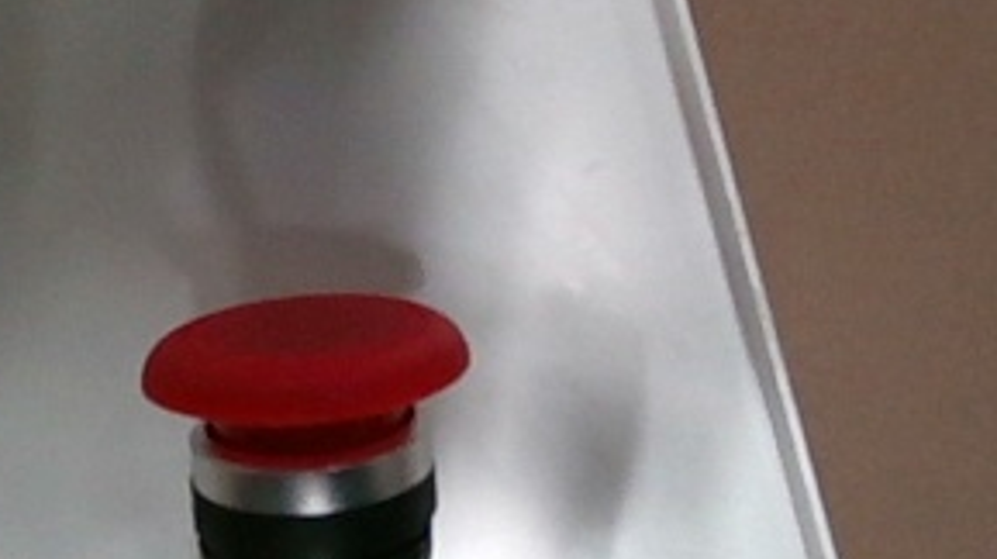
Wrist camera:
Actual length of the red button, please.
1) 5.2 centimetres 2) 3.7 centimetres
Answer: 2
